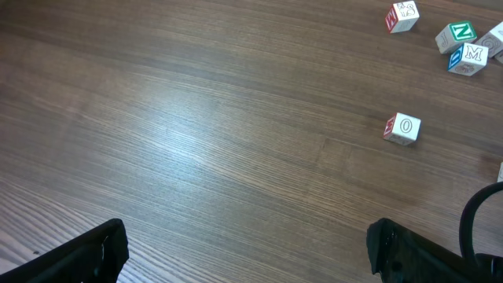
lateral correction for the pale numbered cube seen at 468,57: 29 cm to the right
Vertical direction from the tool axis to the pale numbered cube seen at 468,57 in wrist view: up
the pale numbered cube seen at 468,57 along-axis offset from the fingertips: 29 cm
